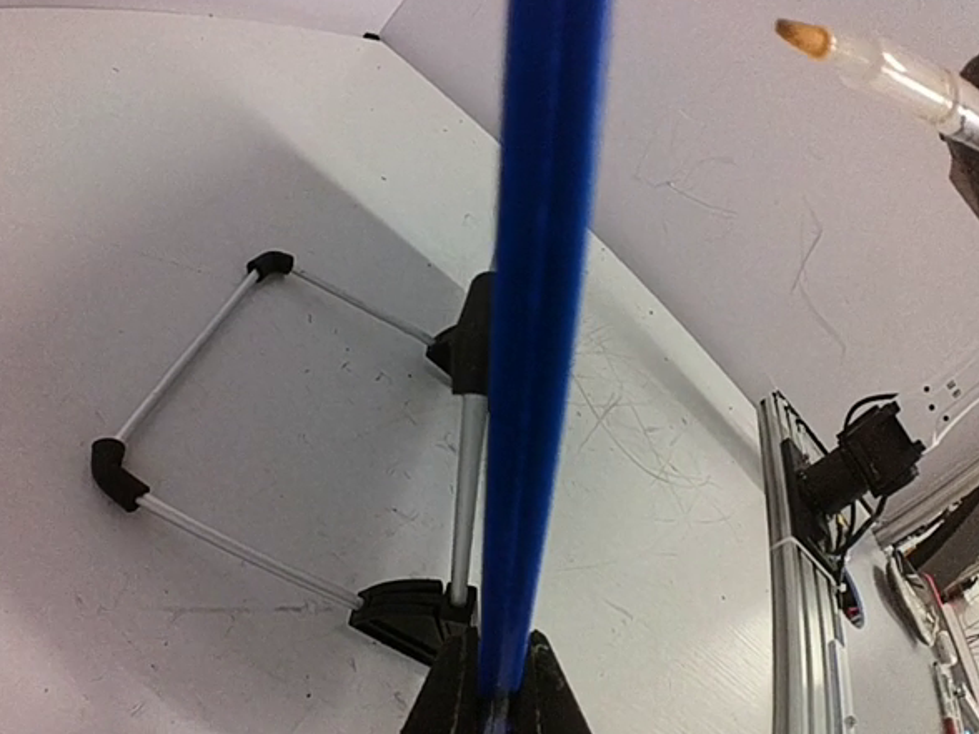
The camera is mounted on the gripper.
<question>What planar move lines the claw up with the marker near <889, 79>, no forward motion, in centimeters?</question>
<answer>The move is 4.8 cm right and 9.6 cm up.</answer>
